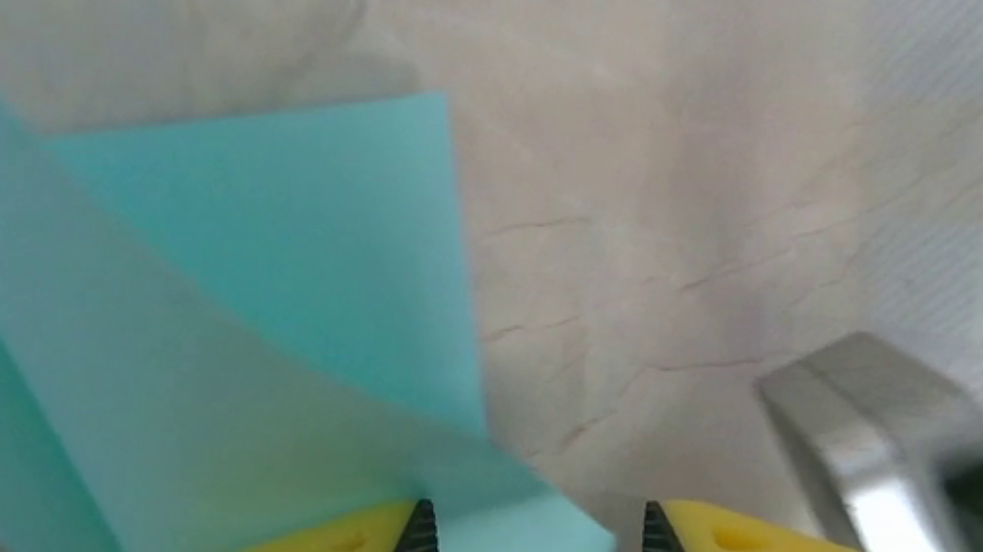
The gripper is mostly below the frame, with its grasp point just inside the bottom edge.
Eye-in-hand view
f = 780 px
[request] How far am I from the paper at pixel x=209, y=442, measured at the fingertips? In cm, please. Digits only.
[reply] 4.0
